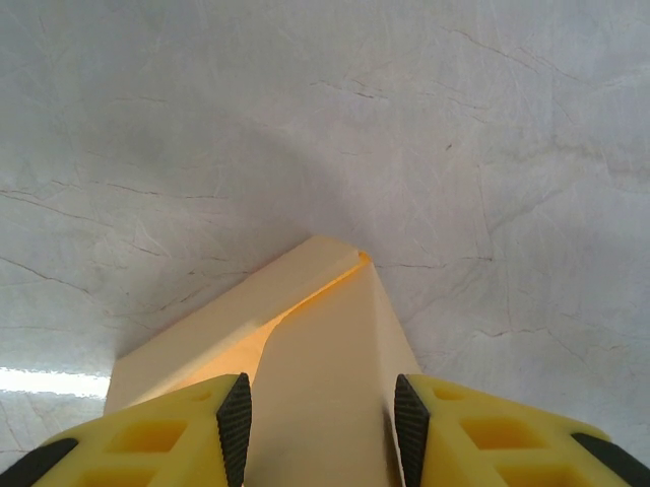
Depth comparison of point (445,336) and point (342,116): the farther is point (445,336).
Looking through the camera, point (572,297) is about 283 millimetres away.
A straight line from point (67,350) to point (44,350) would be 8 millimetres long.
